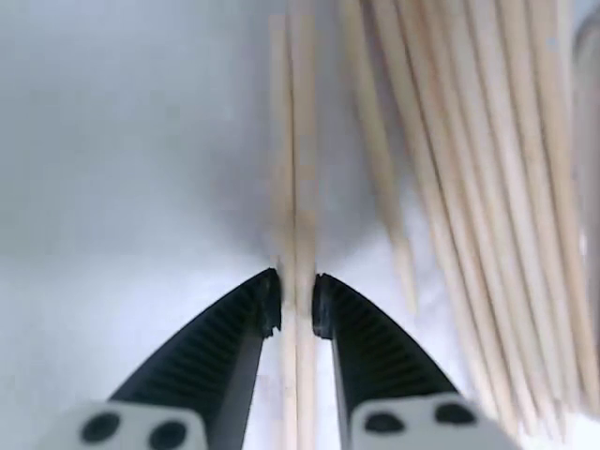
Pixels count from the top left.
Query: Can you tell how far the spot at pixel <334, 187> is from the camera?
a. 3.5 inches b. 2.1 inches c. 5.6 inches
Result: c.
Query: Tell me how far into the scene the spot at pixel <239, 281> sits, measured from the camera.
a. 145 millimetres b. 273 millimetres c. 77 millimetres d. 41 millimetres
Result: a.
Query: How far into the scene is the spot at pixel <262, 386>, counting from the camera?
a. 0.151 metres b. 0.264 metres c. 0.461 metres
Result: a.
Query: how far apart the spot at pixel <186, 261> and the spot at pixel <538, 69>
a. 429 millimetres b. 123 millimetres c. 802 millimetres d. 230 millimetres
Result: b.
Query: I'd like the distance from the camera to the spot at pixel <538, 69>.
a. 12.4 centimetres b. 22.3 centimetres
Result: a.
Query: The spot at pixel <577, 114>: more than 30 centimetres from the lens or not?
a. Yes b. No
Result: b.
